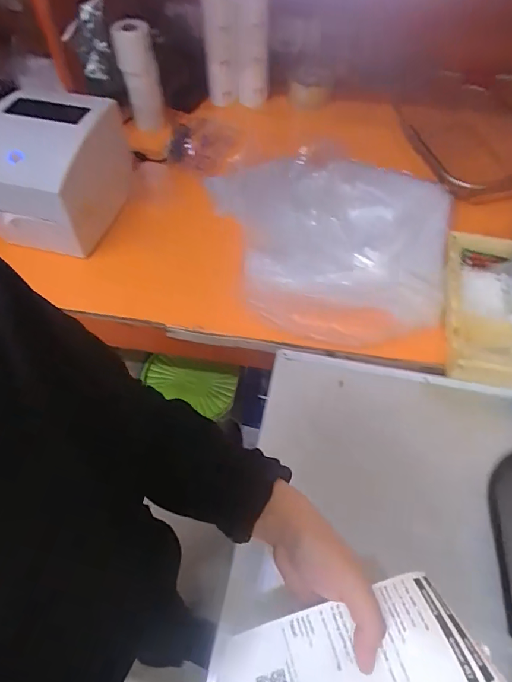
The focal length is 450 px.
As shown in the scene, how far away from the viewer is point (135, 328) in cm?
67.1

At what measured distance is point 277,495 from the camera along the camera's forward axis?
34.2 cm

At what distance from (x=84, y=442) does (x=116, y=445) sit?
0.03m

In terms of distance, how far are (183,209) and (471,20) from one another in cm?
59.9

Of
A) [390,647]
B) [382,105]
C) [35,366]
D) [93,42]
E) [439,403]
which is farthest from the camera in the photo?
[382,105]

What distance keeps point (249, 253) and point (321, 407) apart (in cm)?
26.9

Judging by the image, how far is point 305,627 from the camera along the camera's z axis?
11.86 inches

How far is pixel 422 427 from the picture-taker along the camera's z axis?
0.57 m

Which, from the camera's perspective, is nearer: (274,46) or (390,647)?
(390,647)

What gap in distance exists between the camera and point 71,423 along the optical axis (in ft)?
1.21

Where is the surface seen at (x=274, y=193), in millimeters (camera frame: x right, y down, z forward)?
(31, -253, 775)

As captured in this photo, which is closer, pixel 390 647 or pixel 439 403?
pixel 390 647

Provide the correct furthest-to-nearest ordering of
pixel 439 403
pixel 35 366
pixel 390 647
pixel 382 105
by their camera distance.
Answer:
1. pixel 382 105
2. pixel 439 403
3. pixel 35 366
4. pixel 390 647

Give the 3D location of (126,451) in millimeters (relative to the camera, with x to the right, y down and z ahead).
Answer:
(-108, 92, 377)

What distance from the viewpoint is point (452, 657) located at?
0.28 metres

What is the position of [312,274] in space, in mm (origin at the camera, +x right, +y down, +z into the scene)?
(84, -100, 678)

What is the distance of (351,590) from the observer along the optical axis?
0.28 meters

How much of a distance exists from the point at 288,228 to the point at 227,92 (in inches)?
14.83

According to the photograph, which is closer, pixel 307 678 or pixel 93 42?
pixel 307 678

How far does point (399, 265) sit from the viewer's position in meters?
0.70

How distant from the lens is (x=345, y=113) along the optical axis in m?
0.90

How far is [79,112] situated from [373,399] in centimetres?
60.2

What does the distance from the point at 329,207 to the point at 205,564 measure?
88.1 centimetres
